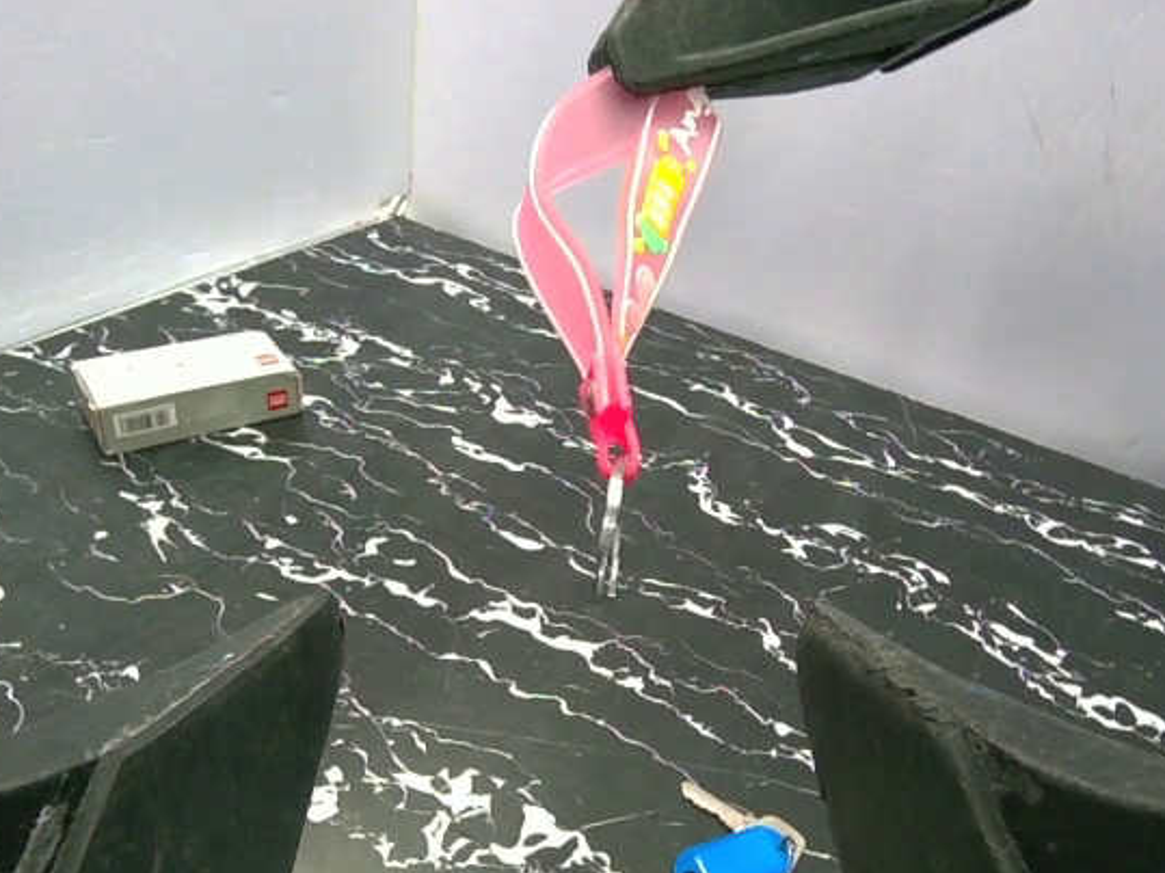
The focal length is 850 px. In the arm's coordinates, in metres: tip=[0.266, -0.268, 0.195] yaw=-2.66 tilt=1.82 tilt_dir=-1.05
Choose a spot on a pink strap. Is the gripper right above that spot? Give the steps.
Pink strap: at (601, 126)
Spot straight below the gripper: below the picture
Offset right in the picture ≈ -0.003 m
Offset up in the picture ≈ 0.085 m
Picture right, in the arm's axes = (cos(yaw), sin(yaw)) = (cos(-2.66), sin(-2.66)) = (-0.886, -0.463)
Picture up, in the arm's axes = (-sin(yaw), cos(yaw)) = (0.463, -0.886)
Move = offset right × picture right + offset up × picture up = -0.003 × (-0.886, -0.463) + 0.085 × (0.463, -0.886) = (0.042, -0.074) m
New position = tip + move = (0.266, -0.268) + (0.042, -0.074) = (0.308, -0.342) m
Length of the move = √(0.042² + (-0.074)²) = 0.085 m
Lined up (within 0.02 m)? 0.085 ≥ 0.02, so no
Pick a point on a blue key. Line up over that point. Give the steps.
Blue key: at (746, 861)
Spot straight below the gripper: below the picture
Offset right in the picture ≈ 0.092 m
Offset up in the picture ≈ 0.075 m
Picture right, in the arm's axes = (cos(yaw), sin(yaw)) = (cos(-2.66), sin(-2.66)) = (-0.886, -0.463)
Picture up, in the arm's axes = (-sin(yaw), cos(yaw)) = (0.463, -0.886)
Move = offset right × picture right + offset up × picture up = 0.092 × (-0.886, -0.463) + 0.075 × (0.463, -0.886) = (-0.047, -0.109) m
New position = tip + move = (0.266, -0.268) + (-0.047, -0.109) = (0.219, -0.377) m
Length of the move = √((-0.047)² + (-0.109)²) = 0.119 m
Lined up already (within 0.02 m)? 0.119 ≥ 0.02, so no
